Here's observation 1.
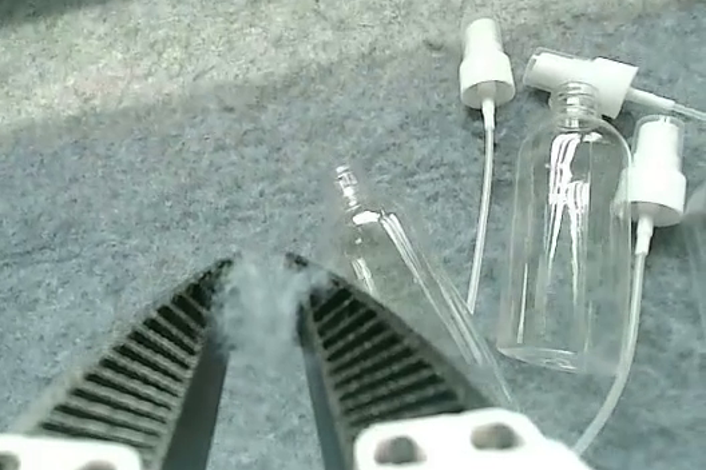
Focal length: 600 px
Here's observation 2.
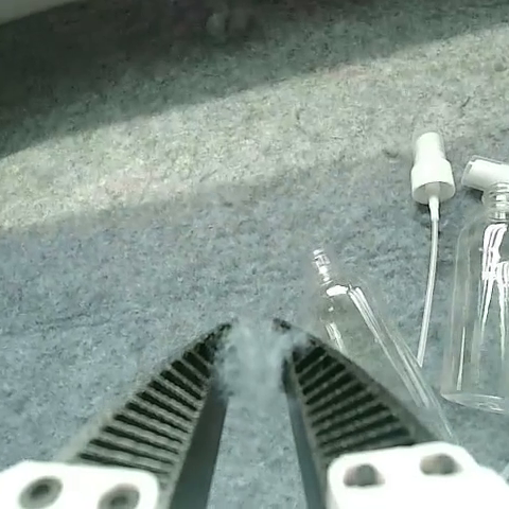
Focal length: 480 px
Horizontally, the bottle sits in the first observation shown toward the right.
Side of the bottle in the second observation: right.
